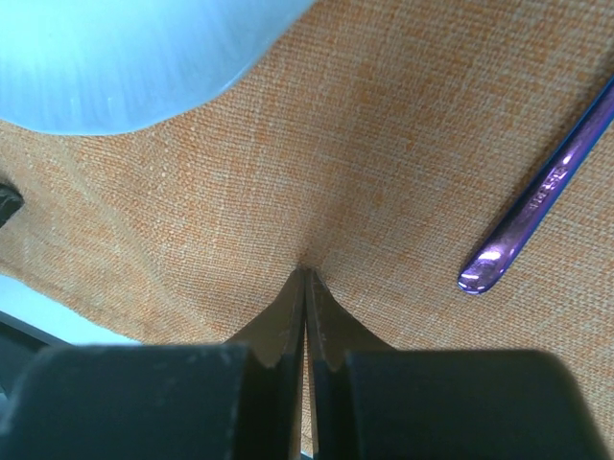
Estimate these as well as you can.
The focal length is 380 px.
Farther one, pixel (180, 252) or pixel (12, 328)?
pixel (12, 328)
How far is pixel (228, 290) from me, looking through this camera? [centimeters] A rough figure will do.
16
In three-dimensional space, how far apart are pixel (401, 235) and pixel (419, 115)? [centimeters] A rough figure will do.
4
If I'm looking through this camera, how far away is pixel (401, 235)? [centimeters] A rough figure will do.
12
